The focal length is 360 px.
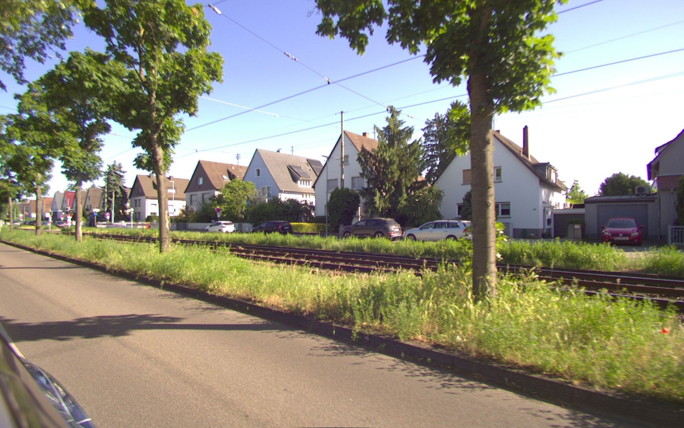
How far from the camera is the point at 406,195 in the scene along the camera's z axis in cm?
3001

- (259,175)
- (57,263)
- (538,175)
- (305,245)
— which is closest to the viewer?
(57,263)

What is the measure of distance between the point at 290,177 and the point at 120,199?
48636mm

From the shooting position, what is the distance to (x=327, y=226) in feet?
108

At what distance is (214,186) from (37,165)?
35037 mm

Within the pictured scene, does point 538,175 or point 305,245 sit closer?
point 305,245

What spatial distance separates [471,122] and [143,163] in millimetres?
10014

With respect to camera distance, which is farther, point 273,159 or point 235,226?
point 273,159

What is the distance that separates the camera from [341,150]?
39608mm

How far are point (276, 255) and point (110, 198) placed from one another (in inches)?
3027

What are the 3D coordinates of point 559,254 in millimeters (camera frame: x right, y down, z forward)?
(7034, 1270, 11246)

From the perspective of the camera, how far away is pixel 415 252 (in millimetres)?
14117

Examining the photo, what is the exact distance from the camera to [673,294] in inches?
287

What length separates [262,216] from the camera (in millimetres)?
39642

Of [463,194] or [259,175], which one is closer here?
[463,194]

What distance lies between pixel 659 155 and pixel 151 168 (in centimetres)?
2797

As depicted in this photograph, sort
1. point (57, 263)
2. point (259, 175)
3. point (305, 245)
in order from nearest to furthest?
point (57, 263) → point (305, 245) → point (259, 175)

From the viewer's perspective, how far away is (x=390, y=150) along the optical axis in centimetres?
3015

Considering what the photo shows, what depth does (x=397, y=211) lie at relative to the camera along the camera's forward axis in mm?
27242

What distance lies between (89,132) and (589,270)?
73.5ft

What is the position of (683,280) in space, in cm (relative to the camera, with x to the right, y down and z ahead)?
(856, 161, 876)

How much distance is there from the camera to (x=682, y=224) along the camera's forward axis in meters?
19.3

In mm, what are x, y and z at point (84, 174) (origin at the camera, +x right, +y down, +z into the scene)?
(-12916, -1905, 18184)
